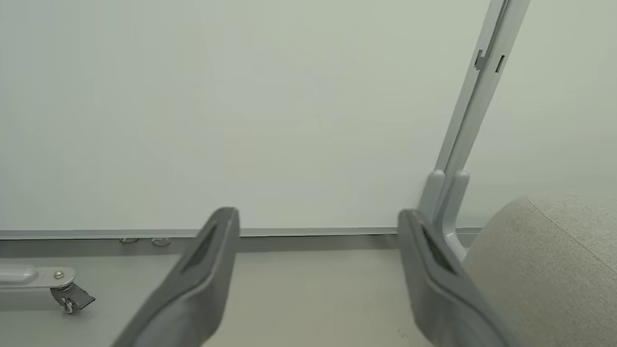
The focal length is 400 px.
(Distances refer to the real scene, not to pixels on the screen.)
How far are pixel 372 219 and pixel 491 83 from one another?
377 millimetres

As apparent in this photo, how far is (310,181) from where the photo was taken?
2.712ft

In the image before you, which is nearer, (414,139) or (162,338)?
(162,338)

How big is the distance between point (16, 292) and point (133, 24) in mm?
518

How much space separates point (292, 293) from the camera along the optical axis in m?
0.803

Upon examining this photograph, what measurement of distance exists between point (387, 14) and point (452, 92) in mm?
217

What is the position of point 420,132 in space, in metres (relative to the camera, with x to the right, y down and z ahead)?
(0.233, -0.085, 0.837)

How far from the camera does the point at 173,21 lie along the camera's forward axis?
2.060 ft

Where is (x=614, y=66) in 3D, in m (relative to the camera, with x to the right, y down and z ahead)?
(0.672, -0.235, 0.874)

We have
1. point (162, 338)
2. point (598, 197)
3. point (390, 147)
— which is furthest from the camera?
point (390, 147)

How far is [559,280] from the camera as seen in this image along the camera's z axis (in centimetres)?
50.8

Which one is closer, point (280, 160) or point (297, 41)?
point (297, 41)

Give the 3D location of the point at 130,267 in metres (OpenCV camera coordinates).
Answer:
(-0.361, 0.190, 0.792)

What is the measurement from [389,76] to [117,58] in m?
0.471

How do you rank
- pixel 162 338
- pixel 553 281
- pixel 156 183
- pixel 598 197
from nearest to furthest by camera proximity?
pixel 162 338
pixel 553 281
pixel 598 197
pixel 156 183

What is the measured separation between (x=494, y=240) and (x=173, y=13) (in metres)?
0.618

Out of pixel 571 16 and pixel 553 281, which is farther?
pixel 571 16

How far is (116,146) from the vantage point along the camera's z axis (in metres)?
0.693

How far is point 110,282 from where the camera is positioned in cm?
74.8

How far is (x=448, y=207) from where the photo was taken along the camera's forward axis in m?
0.926

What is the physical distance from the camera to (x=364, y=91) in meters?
0.763

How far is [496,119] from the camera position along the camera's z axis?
2.839ft

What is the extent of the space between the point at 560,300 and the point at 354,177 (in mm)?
445
